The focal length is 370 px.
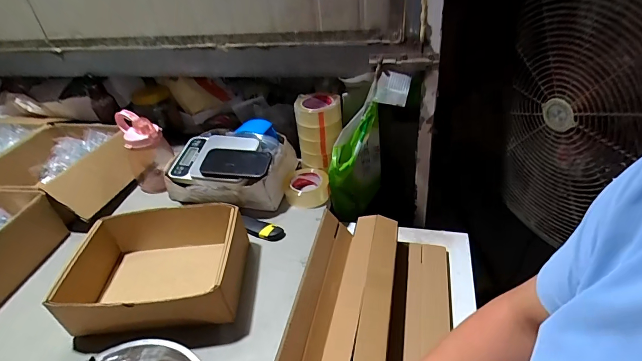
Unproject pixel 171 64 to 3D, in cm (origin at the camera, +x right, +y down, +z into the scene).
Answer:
(-41.9, -32.7, 104.8)

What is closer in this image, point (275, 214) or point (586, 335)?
point (586, 335)

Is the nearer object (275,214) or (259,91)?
(275,214)

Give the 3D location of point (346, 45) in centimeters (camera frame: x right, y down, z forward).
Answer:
(6.0, -31.2, 86.5)

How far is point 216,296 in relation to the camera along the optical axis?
0.60 m

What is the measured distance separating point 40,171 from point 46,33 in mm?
411

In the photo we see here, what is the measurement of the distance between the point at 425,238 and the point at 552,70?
436mm

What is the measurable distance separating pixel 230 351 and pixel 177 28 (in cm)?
80.2

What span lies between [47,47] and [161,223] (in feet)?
2.45

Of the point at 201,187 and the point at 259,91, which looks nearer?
the point at 201,187

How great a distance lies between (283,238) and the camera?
811 millimetres

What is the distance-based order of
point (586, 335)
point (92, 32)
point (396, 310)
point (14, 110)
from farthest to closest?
point (14, 110) > point (92, 32) > point (396, 310) > point (586, 335)

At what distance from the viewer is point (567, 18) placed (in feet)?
2.27

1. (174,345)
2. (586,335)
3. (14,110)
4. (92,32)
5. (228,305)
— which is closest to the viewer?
(586,335)

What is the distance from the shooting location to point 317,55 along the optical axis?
0.92m

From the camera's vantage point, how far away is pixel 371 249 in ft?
2.62

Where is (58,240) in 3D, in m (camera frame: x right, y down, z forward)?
(-0.615, 0.139, 0.873)

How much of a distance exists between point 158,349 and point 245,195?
0.37 metres

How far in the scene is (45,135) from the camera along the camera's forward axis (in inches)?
45.88

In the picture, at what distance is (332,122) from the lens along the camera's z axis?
898mm

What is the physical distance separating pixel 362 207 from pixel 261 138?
1.156 feet

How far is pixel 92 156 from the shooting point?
1.04m

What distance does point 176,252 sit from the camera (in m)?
0.82
